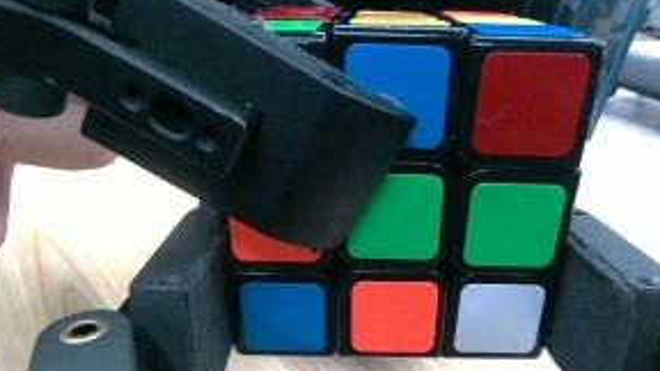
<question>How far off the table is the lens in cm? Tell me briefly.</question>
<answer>It's 15.9 centimetres up.</answer>
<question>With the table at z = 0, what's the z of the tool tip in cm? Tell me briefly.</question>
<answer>The tips are 9.7 centimetres up.</answer>
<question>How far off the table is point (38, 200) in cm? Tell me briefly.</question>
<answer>It's 0.0 centimetres up.</answer>
